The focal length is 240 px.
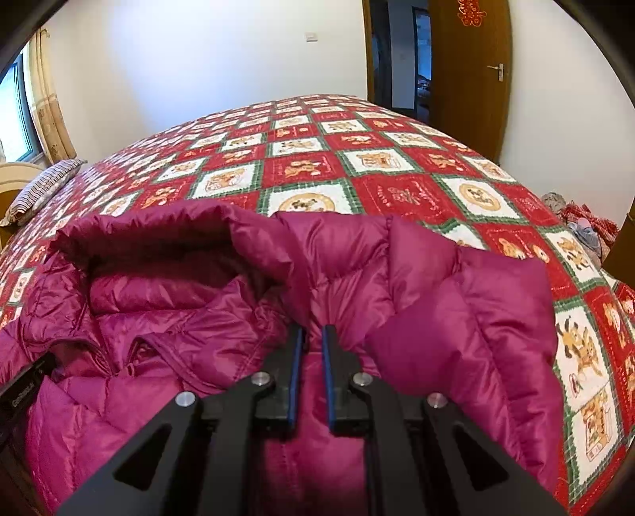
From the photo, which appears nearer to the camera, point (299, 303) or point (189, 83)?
point (299, 303)

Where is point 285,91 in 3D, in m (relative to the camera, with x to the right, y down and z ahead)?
(-0.186, -1.343, 1.471)

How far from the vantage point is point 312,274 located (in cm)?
12.8

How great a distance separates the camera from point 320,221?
0.145m

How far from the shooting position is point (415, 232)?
0.432 feet

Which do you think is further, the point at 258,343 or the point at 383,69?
the point at 383,69

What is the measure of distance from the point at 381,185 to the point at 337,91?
6.113 feet

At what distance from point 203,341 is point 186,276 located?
0.160 ft

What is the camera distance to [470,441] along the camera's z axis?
4.5 centimetres

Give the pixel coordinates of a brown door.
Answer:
[468,76]

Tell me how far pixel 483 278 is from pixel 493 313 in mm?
22

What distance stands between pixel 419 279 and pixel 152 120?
211.2cm

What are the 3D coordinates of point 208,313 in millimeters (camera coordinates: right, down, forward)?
(-54, 23, 120)

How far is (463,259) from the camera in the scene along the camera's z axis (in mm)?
119

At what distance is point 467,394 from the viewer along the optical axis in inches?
2.77

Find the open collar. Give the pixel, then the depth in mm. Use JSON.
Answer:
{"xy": [159, 238], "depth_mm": 128}

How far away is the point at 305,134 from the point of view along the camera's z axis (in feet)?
1.227

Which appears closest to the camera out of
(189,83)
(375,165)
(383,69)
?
(375,165)

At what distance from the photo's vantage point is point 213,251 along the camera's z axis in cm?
13.8
